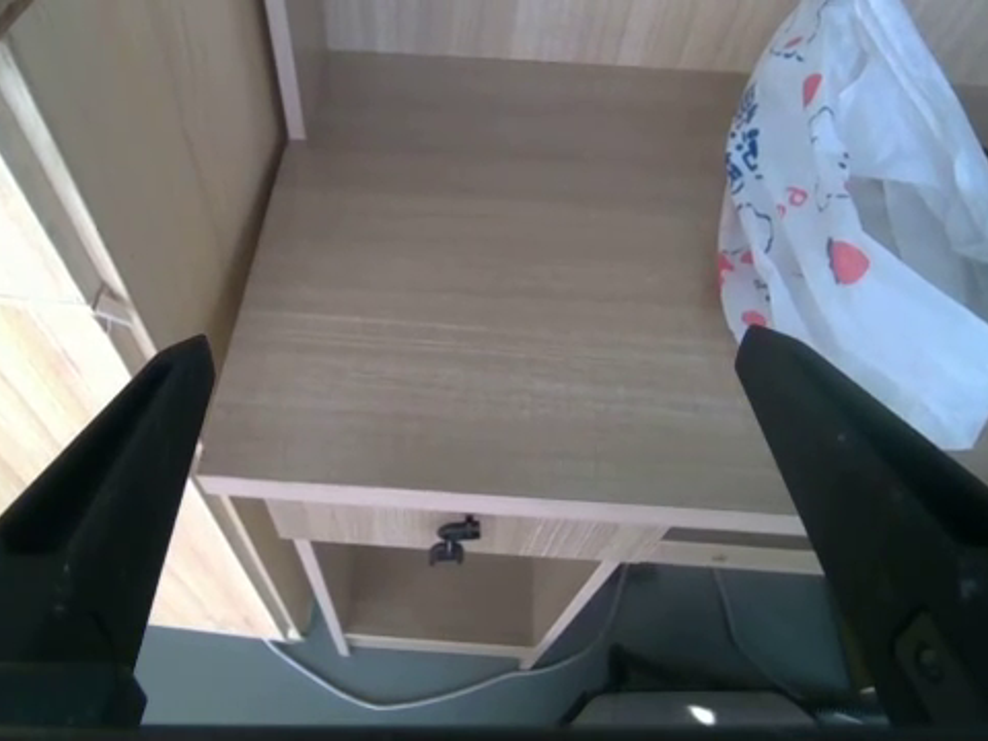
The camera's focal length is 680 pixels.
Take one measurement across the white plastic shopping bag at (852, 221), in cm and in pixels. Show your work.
Real size ≈ 28.3 cm
Edges: (755, 74), (984, 421)
Size in pixels = √((984 − 755)² + (421 − 74)²) = 416 px
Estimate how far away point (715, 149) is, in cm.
59.5
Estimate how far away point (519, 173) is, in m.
0.57
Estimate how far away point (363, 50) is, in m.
0.66
